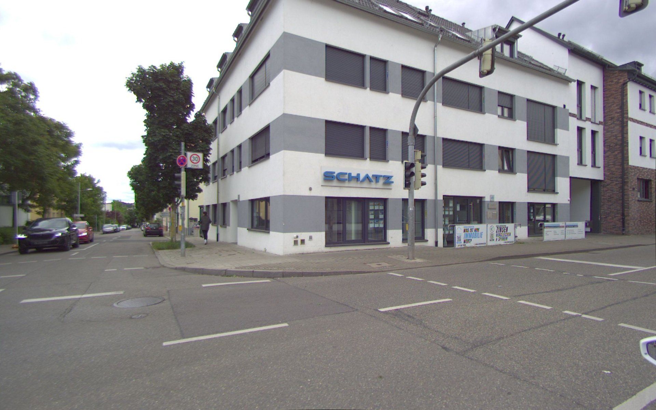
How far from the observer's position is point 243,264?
29.4ft

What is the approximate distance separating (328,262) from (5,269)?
9.01 metres

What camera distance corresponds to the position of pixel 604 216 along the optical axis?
2252 cm

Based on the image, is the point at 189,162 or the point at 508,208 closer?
the point at 189,162

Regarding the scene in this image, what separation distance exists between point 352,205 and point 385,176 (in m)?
1.79

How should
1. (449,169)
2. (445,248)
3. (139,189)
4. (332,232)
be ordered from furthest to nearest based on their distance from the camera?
(139,189) → (449,169) → (332,232) → (445,248)

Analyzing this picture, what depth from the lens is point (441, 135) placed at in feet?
51.0

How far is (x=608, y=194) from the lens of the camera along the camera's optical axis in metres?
22.3

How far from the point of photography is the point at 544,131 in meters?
19.8

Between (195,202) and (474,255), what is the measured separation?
101 ft

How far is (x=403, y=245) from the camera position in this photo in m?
13.4

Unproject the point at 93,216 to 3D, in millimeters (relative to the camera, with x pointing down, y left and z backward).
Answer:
(2000, 53067, -75439)

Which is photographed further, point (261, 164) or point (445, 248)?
point (261, 164)

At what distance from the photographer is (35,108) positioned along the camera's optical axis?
79.8ft

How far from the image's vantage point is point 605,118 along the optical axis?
2249cm

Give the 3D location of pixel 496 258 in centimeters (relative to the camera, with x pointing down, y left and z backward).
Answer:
(160, -542, -1097)

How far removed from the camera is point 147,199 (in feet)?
151

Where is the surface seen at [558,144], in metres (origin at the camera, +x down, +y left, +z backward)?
(-3.66, -13.67, -20.19)

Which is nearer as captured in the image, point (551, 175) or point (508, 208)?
point (508, 208)

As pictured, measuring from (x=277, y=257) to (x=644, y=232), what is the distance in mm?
24174

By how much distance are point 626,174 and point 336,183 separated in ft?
69.3

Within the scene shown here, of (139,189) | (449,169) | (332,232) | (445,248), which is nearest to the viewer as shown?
(445,248)

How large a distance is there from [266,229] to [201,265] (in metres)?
4.07
